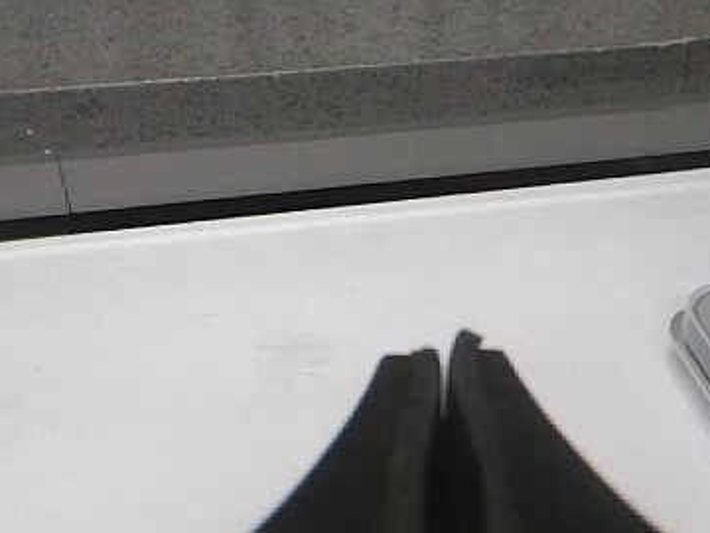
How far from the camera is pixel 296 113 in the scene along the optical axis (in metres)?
0.56

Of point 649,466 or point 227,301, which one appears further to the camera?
point 227,301

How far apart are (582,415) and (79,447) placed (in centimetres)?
23.0

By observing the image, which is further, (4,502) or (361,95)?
(361,95)

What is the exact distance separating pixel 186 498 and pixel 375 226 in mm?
214

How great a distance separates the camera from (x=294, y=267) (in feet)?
1.83

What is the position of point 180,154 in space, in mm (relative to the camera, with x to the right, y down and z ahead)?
(-102, -66, 578)

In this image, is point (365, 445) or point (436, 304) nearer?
point (365, 445)

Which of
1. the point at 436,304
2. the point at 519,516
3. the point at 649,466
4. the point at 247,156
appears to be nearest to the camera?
the point at 519,516

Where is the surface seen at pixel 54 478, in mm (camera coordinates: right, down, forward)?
(-130, 91, 446)

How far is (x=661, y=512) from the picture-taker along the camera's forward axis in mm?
410

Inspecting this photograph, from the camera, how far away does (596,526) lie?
0.260ft

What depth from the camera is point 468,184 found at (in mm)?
619

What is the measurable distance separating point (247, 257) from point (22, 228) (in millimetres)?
140

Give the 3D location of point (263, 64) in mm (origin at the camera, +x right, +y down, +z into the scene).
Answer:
(-52, -115, 551)

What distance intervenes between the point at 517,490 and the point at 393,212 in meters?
0.51

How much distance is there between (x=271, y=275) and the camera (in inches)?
21.79

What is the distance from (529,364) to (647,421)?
6.5 cm

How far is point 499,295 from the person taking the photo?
1.736ft

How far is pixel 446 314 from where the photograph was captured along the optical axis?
0.52 meters

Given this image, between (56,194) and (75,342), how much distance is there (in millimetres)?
112

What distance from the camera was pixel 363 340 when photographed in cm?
50.6

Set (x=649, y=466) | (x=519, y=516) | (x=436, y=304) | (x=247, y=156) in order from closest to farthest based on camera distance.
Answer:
1. (x=519, y=516)
2. (x=649, y=466)
3. (x=436, y=304)
4. (x=247, y=156)
